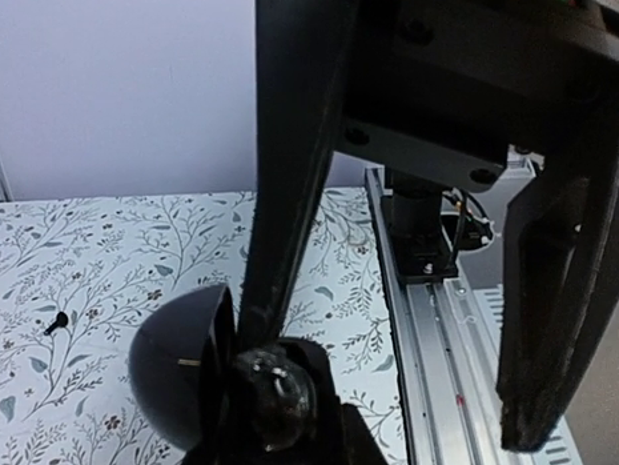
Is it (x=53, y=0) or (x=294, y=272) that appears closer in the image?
(x=294, y=272)

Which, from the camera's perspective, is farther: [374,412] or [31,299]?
[31,299]

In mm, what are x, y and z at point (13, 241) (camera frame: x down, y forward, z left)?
(23, 606, 459)

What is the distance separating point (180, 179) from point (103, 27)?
29.6 centimetres

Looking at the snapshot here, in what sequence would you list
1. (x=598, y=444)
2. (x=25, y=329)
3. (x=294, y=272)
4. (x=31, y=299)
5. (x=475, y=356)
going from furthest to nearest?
1. (x=31, y=299)
2. (x=25, y=329)
3. (x=475, y=356)
4. (x=598, y=444)
5. (x=294, y=272)

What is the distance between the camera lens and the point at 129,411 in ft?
1.158

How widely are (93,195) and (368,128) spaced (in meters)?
0.792

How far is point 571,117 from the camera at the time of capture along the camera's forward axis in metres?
0.093

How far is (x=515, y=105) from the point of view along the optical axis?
0.109 m

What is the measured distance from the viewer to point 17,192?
797 millimetres

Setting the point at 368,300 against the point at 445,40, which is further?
the point at 368,300

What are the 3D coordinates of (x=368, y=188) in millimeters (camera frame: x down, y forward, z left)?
(-68, 701, -91)

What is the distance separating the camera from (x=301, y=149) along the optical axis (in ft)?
0.253

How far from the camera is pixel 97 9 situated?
2.035 feet

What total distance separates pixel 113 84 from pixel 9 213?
305 millimetres

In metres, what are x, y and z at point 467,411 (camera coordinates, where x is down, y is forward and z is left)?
(0.147, 0.339, -0.130)

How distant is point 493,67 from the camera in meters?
0.089

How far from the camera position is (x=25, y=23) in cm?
62.6

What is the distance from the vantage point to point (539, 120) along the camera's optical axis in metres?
0.109

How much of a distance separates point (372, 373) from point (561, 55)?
13.56 inches

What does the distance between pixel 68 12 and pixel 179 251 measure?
0.455 metres

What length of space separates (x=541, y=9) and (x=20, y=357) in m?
0.508

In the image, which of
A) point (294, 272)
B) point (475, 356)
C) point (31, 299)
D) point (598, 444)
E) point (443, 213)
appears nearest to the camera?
point (294, 272)
